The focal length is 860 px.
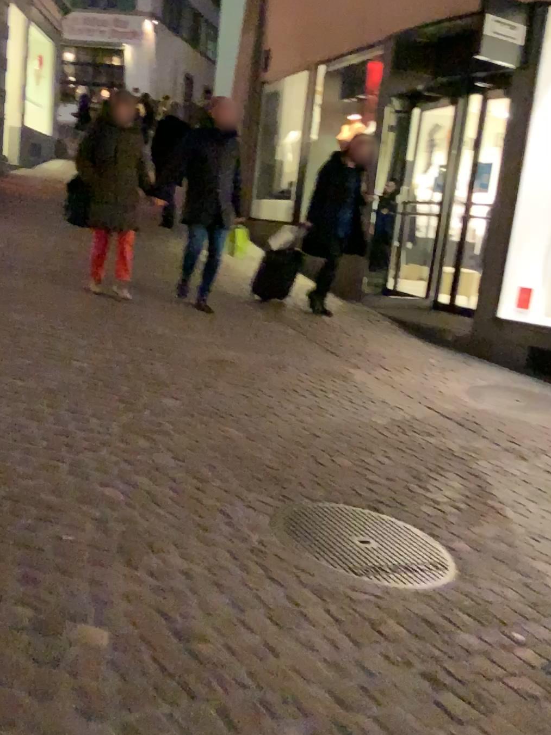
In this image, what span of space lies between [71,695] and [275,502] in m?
1.58

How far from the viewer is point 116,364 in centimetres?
488

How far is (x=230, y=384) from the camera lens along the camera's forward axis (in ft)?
16.3

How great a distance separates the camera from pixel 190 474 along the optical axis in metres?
3.50

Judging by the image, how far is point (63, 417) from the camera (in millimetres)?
3826

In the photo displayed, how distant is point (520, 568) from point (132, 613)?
169 centimetres

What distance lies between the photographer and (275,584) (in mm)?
2726

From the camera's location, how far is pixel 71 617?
7.35ft

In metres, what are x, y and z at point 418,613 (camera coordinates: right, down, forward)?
(0.46, 0.79, 2.77)

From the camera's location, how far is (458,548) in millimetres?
3412

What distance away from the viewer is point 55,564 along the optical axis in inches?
98.7

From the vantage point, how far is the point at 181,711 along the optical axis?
6.44 feet

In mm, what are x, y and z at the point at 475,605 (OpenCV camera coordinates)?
(680, 810, 2933)

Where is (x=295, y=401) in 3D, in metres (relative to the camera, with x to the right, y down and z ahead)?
(0.12, 0.20, 4.97)
